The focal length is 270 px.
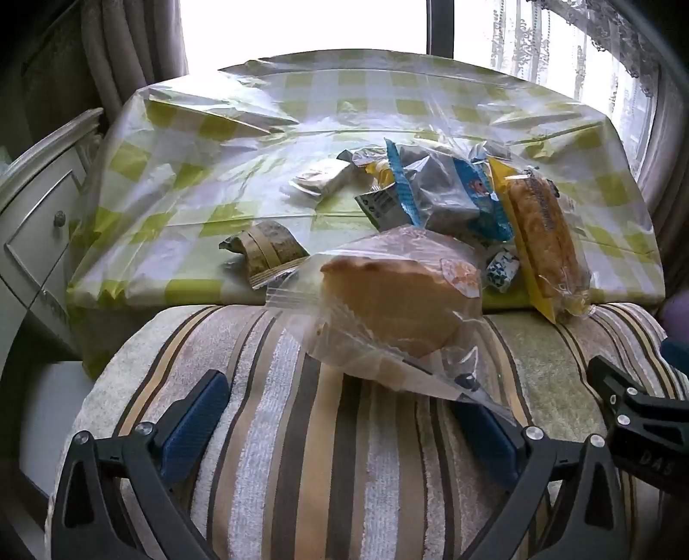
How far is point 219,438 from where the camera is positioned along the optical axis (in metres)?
0.09

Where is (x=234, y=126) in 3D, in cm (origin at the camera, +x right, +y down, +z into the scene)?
(-17.2, -27.9, 34.4)

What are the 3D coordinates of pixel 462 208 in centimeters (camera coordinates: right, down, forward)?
(8.1, -5.9, 15.6)

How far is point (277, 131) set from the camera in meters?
0.38

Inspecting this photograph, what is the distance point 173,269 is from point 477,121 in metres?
0.54

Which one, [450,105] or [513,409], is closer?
[513,409]

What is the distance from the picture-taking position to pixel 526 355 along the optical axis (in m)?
0.12

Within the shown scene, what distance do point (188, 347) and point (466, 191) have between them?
20.5 centimetres

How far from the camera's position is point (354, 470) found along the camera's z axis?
7.9cm

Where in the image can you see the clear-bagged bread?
(396, 301)

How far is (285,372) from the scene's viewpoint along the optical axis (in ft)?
0.37

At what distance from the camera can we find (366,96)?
0.41 m

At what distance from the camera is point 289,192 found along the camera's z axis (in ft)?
0.85

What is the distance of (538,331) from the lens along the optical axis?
0.13m

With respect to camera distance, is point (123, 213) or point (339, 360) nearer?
point (339, 360)

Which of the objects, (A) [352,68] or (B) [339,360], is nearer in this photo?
(B) [339,360]

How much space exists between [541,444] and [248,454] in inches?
3.97

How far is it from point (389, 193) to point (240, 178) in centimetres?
21.0
